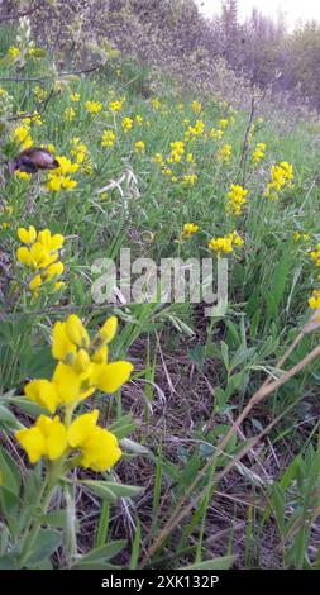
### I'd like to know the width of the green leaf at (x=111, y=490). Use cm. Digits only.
1.1

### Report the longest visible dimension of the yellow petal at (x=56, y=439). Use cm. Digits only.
2.1

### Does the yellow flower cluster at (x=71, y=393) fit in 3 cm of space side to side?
no

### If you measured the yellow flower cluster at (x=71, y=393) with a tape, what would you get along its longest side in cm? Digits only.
6.9

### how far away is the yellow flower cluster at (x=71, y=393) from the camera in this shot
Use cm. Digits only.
42.8

